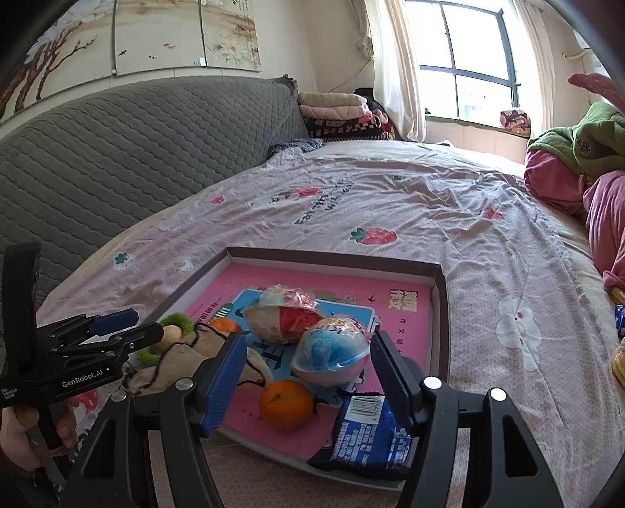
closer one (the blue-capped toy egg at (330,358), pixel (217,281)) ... the blue-capped toy egg at (330,358)
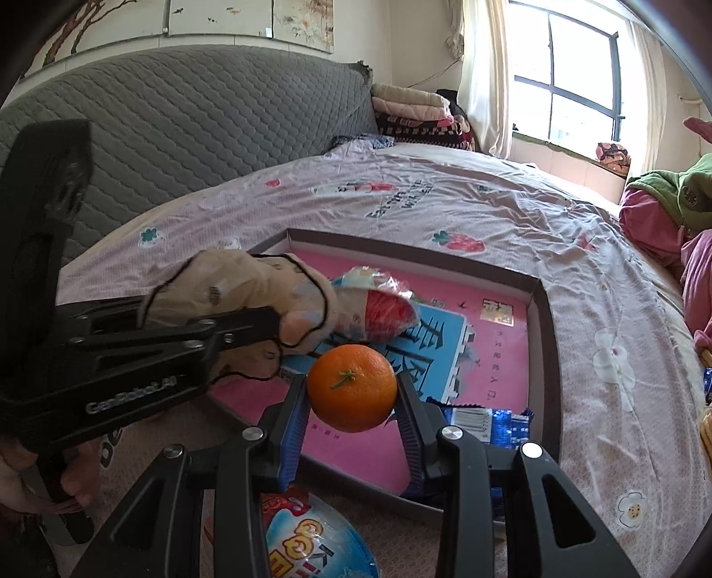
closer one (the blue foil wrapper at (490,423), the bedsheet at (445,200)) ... the blue foil wrapper
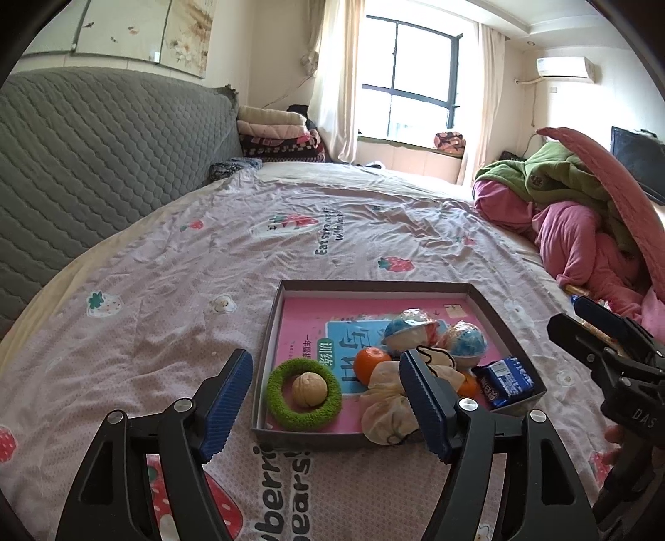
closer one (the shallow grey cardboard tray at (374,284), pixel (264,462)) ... pixel (264,462)
